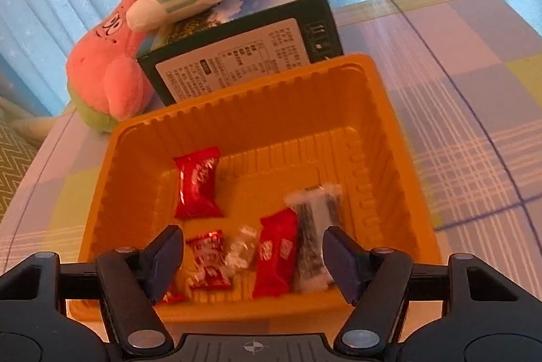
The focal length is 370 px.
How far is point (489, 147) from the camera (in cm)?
28.2
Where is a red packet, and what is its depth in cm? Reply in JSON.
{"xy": [276, 252], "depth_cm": 26.1}
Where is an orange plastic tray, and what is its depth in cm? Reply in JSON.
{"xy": [395, 131], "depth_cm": 25.0}
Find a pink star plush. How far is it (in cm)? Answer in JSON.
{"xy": [107, 72], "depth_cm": 44.0}
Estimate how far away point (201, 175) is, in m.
0.334
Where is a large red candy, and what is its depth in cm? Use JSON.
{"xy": [198, 183], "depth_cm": 33.0}
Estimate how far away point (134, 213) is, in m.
0.344
